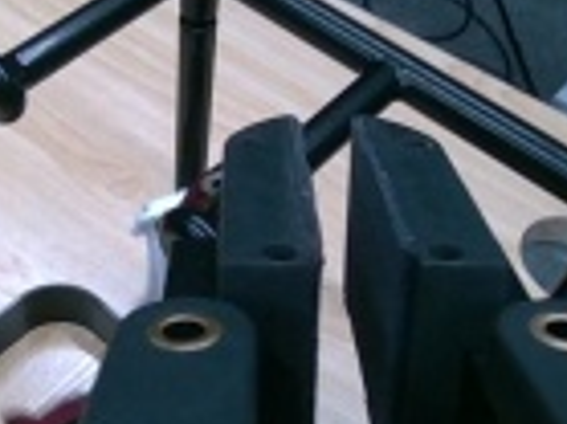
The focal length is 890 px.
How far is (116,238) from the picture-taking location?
1.161 feet

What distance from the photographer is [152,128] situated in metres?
0.395

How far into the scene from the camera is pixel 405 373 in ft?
0.261

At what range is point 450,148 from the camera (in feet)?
1.355

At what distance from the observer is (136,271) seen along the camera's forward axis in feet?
1.132

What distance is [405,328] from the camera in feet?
0.257

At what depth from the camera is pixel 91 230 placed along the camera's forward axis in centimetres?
35.5

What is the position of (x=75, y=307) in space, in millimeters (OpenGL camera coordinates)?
(-73, -33, -309)

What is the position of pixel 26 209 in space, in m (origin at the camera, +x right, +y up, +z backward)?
(-0.104, 0.001, -0.356)

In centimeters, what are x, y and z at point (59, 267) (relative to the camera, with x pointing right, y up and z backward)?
(-8.7, -2.1, -34.2)

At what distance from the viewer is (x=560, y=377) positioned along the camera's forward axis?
0.065 m

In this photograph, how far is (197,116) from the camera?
0.199 m
